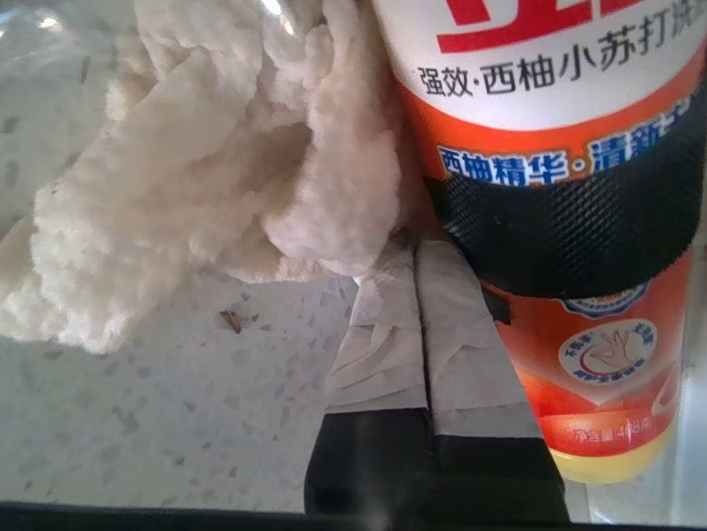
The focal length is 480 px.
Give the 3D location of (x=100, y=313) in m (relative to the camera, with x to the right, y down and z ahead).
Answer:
(-0.038, 0.007, 0.073)

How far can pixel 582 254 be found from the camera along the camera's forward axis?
87 millimetres

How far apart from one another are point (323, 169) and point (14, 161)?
0.046 meters

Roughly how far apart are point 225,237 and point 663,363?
0.103 m

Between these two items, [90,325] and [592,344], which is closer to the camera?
[90,325]

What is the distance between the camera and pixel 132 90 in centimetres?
7.4

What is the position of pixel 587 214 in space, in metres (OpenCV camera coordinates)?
(0.040, -0.009, 0.082)

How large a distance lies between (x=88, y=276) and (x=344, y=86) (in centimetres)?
4.9

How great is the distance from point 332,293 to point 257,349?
0.022 m

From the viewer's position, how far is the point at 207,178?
79mm

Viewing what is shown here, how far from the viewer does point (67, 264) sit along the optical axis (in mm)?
71

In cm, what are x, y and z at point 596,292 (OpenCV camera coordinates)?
(4.8, 0.5, 9.2)

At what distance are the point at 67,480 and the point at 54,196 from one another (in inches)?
2.23

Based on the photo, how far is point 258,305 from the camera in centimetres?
10.5

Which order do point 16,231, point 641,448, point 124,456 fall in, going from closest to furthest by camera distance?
point 16,231, point 124,456, point 641,448

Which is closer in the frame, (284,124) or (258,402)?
(284,124)

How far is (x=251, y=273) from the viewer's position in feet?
0.313

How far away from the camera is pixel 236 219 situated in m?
0.081

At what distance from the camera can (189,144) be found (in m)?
0.076

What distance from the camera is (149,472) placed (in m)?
0.101

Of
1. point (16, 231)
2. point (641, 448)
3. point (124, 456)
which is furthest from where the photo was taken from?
point (641, 448)

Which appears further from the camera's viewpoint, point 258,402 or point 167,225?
point 258,402

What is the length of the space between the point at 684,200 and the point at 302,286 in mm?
78
